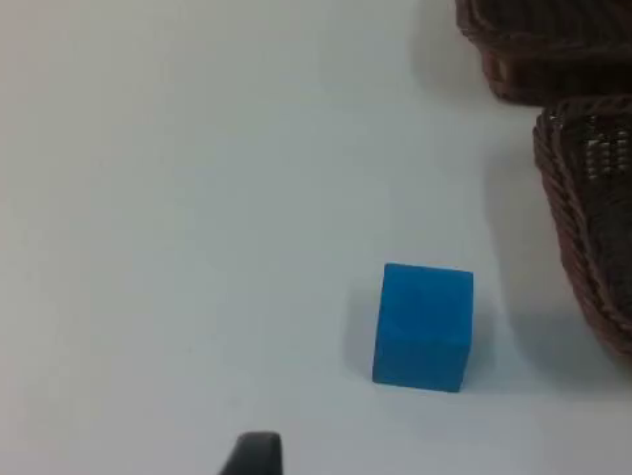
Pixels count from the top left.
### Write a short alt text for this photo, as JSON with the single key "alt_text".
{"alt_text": "A blue cube on a white surface near two dark brown woven baskets"}

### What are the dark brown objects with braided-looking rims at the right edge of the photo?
They are woven baskets.

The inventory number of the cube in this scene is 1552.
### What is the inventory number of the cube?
The cube's inventory number is 1552.

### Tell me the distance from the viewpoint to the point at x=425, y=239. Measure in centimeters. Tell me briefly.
Along the camera's viewing axis, the point at x=425, y=239 is 52.1 centimetres out.

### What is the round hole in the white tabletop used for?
There's no hole visible in the tabletop.

